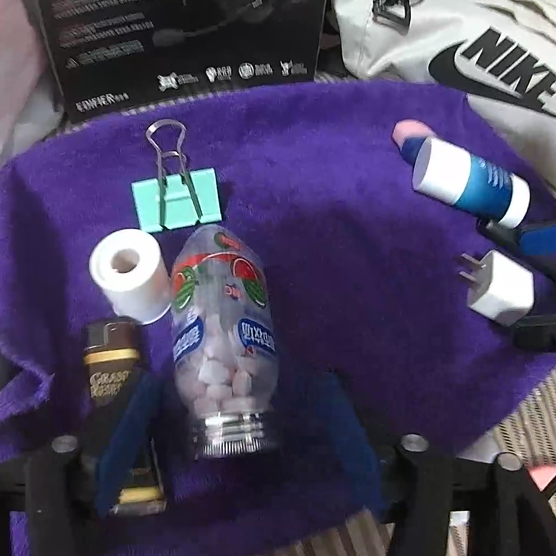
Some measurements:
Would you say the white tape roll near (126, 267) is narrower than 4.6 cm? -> yep
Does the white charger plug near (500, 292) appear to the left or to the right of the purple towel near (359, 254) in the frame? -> right
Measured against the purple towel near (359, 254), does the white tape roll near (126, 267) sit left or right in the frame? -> left
